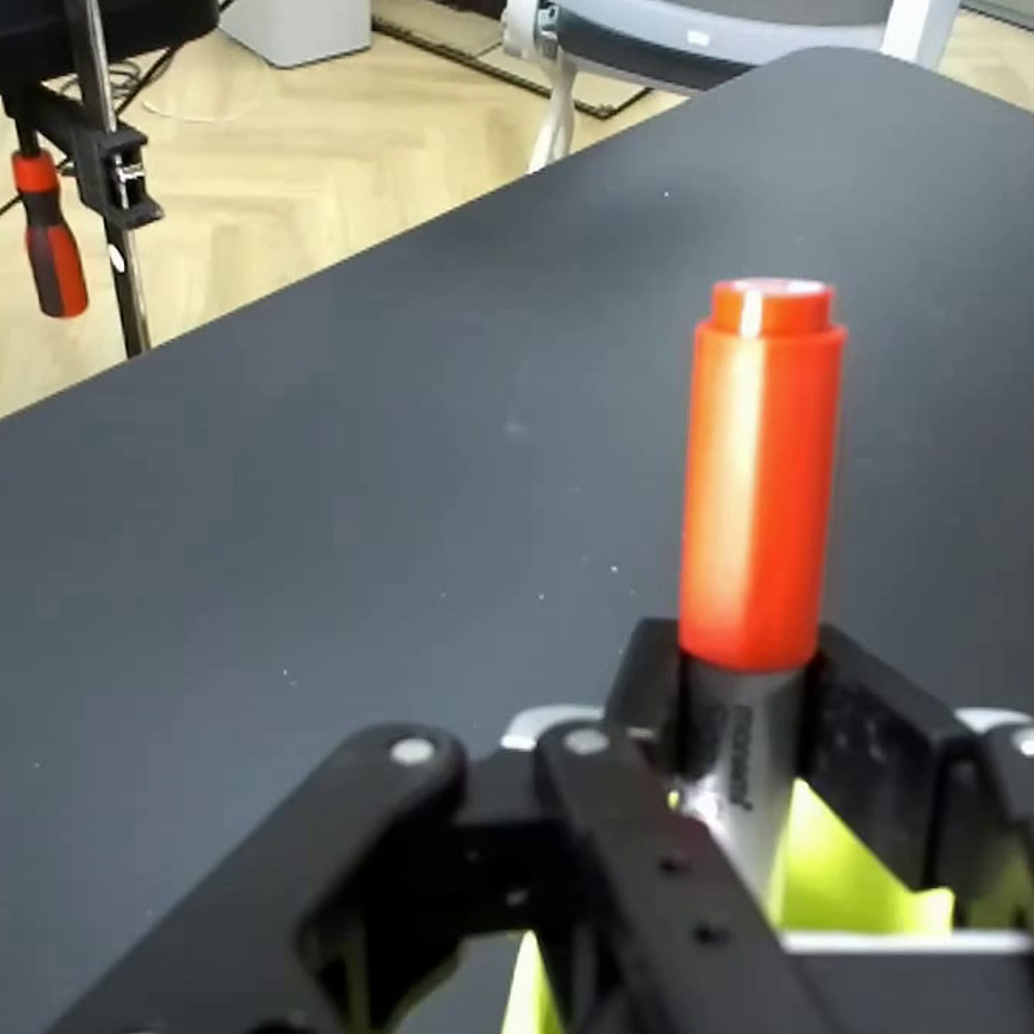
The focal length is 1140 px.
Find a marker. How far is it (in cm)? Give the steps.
Pixel: (769, 338)
Edges: (681, 586), (819, 597)
Apparent size = √((819 − 681)² + (597 − 586)²) = 138 px
True size ≈ 1.8 cm
Distance from the camera = focal length × true size / apparent size = 1140 × 1.8 / 138 = 14.9 cm
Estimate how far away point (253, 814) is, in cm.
28.9
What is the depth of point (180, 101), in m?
2.136
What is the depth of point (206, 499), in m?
0.365
